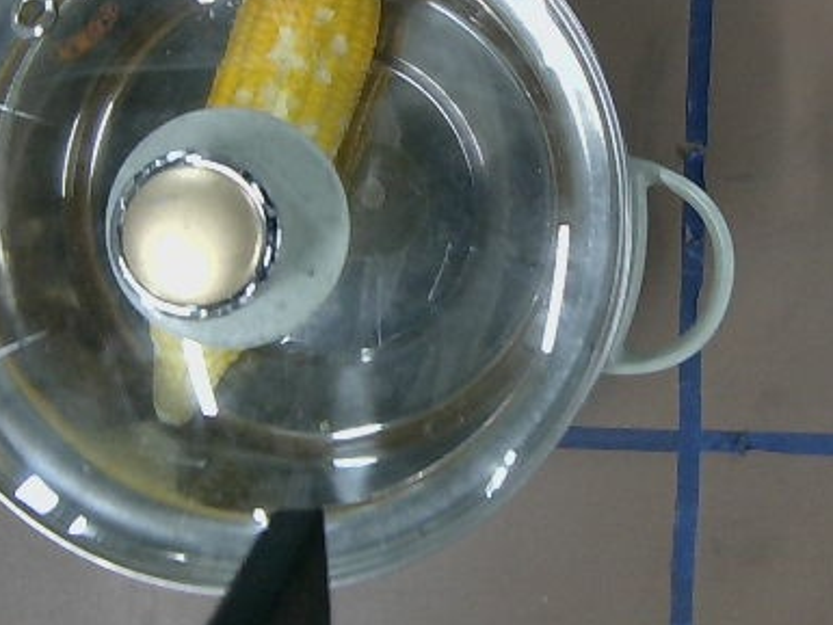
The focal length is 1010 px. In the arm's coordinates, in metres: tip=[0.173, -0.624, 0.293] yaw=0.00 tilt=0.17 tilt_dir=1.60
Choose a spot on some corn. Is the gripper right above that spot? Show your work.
Corn: at (299, 50)
Where the gripper would land: (599, 377)
Offset right in the picture ~ -0.102 m
Offset up in the picture ~ 0.112 m
Picture right, in the arm's axes = (cos(yaw), sin(yaw)) = (cos(0.00), sin(0.00)) = (1.000, 0.000)
Picture up, in the arm's axes = (-sin(yaw), cos(yaw)) = (0.000, 1.000)
Move = offset right * picture right + offset up * picture up = -0.102 * (1.000, 0.000) + 0.112 * (0.000, 1.000) = (-0.102, 0.112) m
Goal = tip + move = (0.173, -0.624) + (-0.102, 0.112) = (0.071, -0.512) m
Length of the move = sqrt((-0.102)**2 + 0.112**2) = 0.151 m
Lined up (within 0.02 m)? 0.151 >= 0.02, so no
